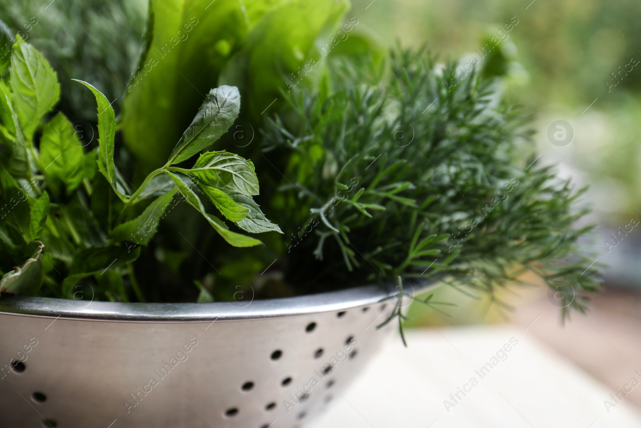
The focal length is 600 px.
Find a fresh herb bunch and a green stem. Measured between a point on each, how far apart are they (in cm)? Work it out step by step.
Fresh herb bunch: pixel (416, 185), depth ~ 25.3 cm
Green stem: pixel (143, 187), depth ~ 18.4 cm
Difference in the image plane ~ 9.5 cm
Depth difference = 25.3 - 18.4 = 6.9 cm
Total distance = sqrt(difference in the image plane**2 + depth difference**2) = sqrt(9.5**2 + 6.9**2) = 11.7 cm
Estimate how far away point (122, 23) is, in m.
0.310
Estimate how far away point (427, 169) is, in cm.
26.0
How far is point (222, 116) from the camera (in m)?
0.185
